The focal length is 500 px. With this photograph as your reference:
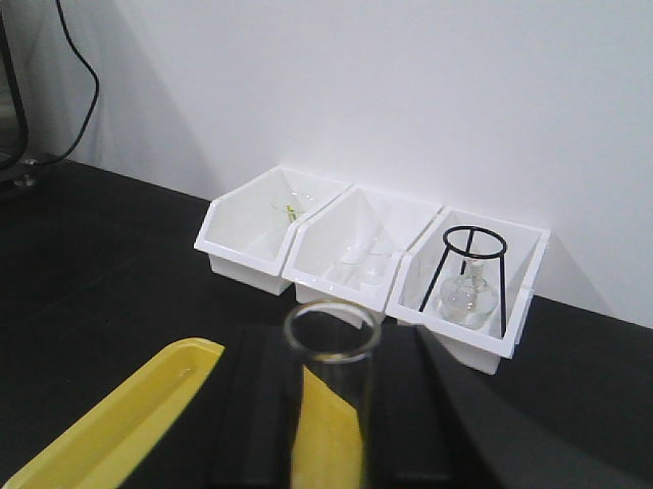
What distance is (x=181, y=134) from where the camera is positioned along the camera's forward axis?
3.305 feet

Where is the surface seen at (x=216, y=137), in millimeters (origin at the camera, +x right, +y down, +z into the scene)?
(-210, -181, 965)

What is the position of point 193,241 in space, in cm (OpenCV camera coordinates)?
(-23.5, 1.9, 89.1)

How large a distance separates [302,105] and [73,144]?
23.14 inches

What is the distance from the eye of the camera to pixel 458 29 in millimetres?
681

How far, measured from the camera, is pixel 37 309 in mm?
713

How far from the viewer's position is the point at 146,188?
3.556 ft

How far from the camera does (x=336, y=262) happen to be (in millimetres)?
817

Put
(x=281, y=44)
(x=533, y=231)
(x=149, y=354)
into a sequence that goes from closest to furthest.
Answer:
(x=149, y=354)
(x=533, y=231)
(x=281, y=44)

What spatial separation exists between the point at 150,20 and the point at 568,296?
855 millimetres

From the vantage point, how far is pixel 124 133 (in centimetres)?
108.4

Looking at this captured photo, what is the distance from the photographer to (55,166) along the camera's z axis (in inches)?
46.48

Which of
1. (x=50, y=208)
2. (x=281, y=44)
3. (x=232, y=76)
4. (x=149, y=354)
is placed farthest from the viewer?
(x=50, y=208)

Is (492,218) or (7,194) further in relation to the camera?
(7,194)

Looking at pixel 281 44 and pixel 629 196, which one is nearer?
pixel 629 196

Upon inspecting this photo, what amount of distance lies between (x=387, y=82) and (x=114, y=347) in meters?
0.53

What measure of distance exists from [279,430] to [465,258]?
62.1 cm

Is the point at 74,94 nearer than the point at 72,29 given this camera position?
No

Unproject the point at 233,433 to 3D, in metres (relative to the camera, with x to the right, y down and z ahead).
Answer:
(-0.014, 0.031, 0.078)

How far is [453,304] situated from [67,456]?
1.599 feet

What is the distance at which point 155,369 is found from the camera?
0.58 metres

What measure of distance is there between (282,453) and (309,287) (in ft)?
2.02

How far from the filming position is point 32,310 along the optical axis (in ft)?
2.33
